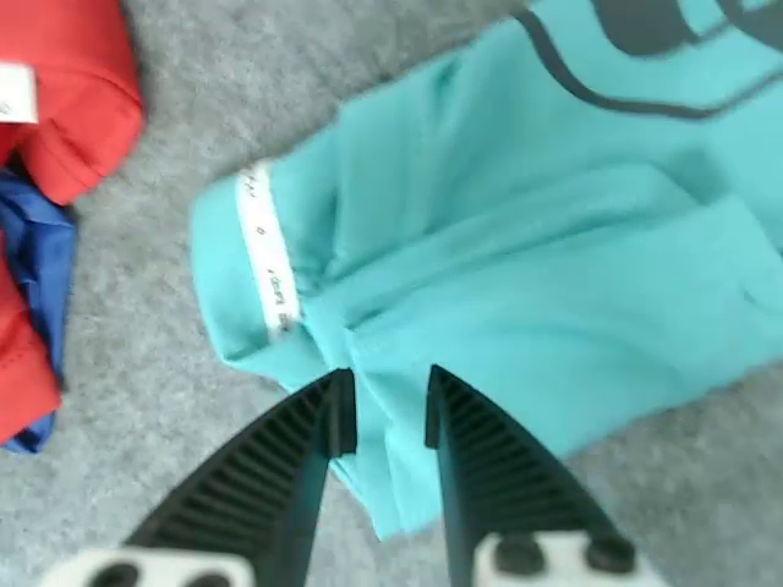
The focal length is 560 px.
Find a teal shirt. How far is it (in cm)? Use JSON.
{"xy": [551, 245], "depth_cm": 16.2}
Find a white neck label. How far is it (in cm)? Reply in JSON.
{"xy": [270, 257], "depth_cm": 16.7}
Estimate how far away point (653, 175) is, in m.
0.157
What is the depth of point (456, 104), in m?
0.154
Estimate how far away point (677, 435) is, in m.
0.178
